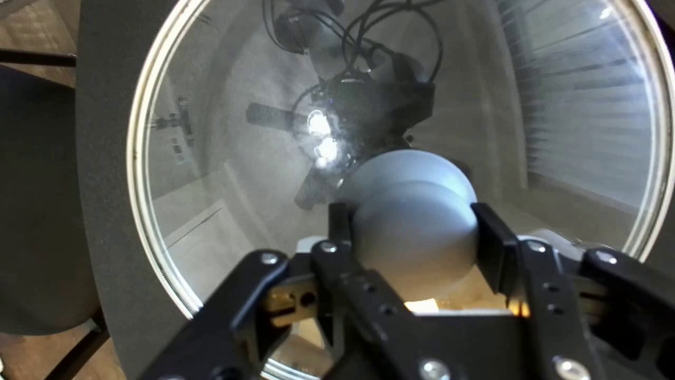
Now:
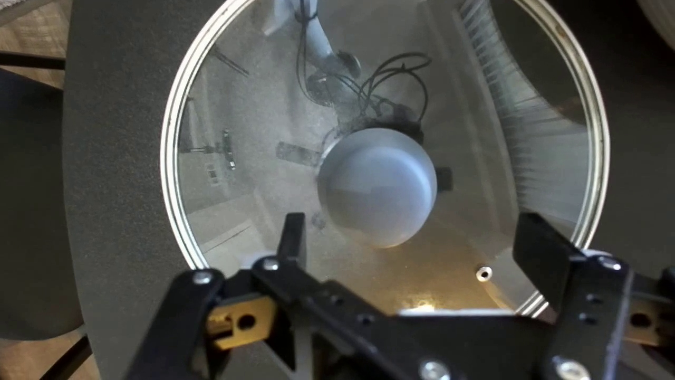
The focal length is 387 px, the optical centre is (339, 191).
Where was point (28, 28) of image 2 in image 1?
[21, 25]
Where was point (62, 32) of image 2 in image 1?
[55, 28]
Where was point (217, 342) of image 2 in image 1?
on the gripper
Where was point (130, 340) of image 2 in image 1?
[147, 323]
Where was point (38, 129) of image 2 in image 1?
[39, 123]
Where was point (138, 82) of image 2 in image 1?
hidden
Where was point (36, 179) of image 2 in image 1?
[40, 173]
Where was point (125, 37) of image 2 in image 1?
[135, 22]
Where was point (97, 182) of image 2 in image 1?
[111, 168]
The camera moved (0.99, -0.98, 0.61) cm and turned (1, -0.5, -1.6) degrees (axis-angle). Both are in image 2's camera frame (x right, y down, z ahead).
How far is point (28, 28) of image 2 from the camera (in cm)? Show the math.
Same point in image 1: (21, 25)
Lens distortion: small
With the camera's turn undone = (21, 25) rotated by (-1, 0.5, 1.6) degrees = (34, 25)
Shift in x = 34 - 28 = 6 px, too small to triangulate
Estimated depth ≈ 104.4 cm
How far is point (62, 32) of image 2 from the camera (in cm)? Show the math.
Same point in image 1: (55, 28)
Lens distortion: small
With the camera's turn undone = (55, 28) rotated by (-1, 0.5, 1.6) degrees = (67, 29)
Shift in x = 67 - 62 = 5 px, too small to triangulate
Estimated depth ≈ 104.2 cm
